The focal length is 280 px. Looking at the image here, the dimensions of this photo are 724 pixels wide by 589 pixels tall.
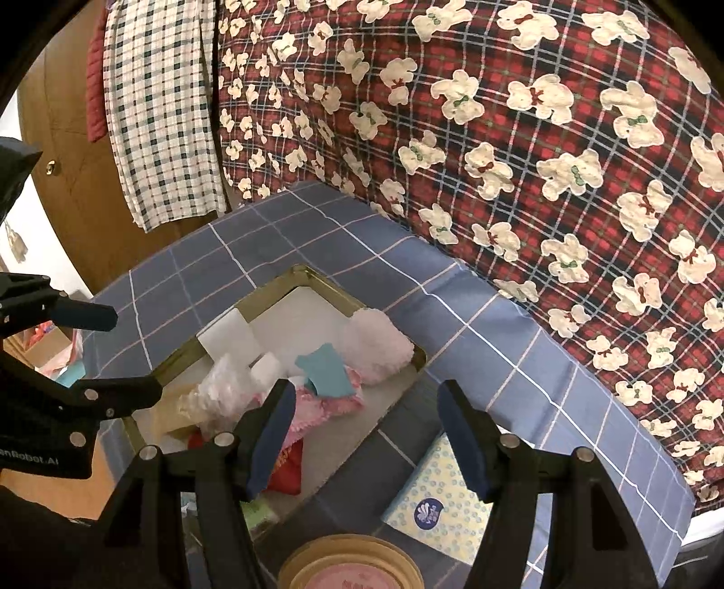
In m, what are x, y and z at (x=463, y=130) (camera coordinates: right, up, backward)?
(0.120, 0.222, -0.274)

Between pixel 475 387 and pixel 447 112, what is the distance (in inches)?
13.41

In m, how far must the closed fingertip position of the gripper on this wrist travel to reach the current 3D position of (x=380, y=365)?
0.134

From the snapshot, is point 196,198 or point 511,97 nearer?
point 511,97

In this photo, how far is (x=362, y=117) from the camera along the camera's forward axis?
36.9cm

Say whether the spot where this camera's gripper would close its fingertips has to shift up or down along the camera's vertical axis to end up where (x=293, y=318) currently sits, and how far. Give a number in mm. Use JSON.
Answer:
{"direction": "up", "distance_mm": 28}

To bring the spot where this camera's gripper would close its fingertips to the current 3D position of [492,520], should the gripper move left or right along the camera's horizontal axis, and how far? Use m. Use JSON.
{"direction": "right", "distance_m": 0.030}

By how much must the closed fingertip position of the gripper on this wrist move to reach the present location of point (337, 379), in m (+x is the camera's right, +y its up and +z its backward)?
(-0.024, -0.019, -0.094)

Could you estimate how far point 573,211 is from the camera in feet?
0.780

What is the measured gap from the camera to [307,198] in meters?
0.533

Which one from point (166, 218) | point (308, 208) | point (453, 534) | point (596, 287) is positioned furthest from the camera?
point (166, 218)

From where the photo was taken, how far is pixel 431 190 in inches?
14.74

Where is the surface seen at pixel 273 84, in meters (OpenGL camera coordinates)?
(-0.232, 0.571, -0.499)

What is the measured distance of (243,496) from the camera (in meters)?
0.059

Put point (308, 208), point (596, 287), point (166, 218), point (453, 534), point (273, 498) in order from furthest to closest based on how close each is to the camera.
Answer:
1. point (166, 218)
2. point (308, 208)
3. point (596, 287)
4. point (273, 498)
5. point (453, 534)

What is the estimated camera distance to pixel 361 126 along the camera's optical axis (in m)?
0.381

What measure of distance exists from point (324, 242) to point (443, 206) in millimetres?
198

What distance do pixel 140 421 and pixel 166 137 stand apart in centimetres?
88.8

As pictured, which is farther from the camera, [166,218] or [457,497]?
[166,218]

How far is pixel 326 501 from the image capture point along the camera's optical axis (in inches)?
8.59

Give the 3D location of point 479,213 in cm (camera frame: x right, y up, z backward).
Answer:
(15.6, 13.4, -34.2)

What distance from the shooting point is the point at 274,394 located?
0.340 feet

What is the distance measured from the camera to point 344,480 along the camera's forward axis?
23.3 cm

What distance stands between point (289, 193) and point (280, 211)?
0.256ft

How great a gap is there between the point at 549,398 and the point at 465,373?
0.131m

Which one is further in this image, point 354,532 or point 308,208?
point 308,208

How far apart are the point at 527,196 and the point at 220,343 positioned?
0.384m
